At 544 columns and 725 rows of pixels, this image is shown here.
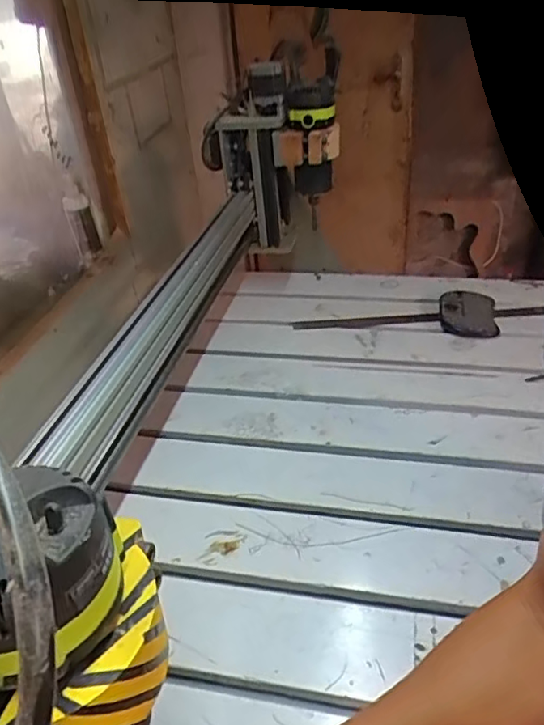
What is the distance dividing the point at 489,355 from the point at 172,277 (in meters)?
0.501

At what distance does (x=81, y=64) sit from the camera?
99.2 centimetres

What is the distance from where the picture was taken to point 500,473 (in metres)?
0.682

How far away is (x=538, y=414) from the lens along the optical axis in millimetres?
755

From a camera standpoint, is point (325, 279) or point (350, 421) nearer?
point (350, 421)

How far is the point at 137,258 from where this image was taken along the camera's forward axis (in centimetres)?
135.4

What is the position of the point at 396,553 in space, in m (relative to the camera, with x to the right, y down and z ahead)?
(0.131, 0.202, 0.602)

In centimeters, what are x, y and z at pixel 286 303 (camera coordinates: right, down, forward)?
(2.6, -11.0, 105.4)

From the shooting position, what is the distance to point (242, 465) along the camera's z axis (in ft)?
2.424

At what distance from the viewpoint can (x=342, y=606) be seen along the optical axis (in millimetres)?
560

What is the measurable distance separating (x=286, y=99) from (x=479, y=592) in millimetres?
721

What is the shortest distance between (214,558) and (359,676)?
0.190 m

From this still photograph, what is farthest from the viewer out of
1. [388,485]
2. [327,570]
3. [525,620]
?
[388,485]

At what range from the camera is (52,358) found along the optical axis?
38.25 inches

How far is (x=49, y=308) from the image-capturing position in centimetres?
105.8

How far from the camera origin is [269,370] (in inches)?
34.98

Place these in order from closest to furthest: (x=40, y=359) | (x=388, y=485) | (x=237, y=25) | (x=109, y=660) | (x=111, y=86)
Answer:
(x=109, y=660) < (x=388, y=485) < (x=40, y=359) < (x=111, y=86) < (x=237, y=25)

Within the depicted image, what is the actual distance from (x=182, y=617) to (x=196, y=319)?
354mm

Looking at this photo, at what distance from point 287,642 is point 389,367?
1.477 ft

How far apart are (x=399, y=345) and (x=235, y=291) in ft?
1.114

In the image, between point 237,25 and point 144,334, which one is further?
point 237,25

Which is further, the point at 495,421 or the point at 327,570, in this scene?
the point at 495,421

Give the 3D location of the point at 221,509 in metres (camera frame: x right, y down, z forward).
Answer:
(-0.060, 0.173, 0.672)
